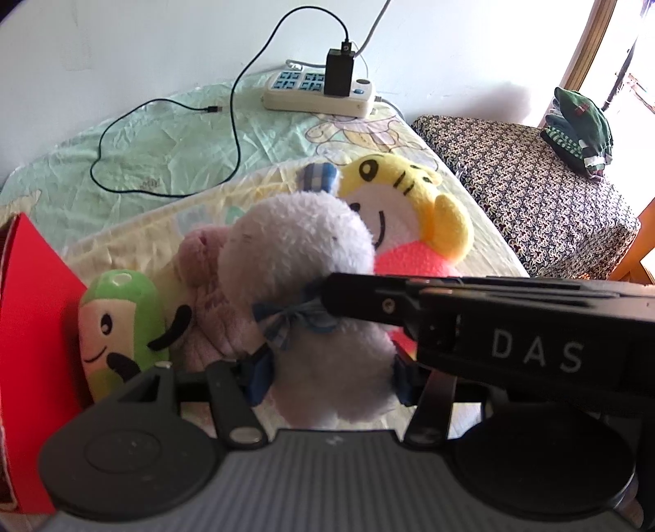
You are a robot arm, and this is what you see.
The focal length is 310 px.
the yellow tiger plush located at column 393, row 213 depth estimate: 19.8 cm.
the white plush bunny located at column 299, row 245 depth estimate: 11.8 cm.
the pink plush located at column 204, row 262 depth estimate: 20.1 cm.
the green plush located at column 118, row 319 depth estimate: 15.3 cm.
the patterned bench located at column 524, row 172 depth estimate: 61.2 cm.
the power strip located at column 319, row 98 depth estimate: 38.3 cm.
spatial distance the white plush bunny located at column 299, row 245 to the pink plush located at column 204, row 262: 11.4 cm.
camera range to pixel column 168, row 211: 28.0 cm.
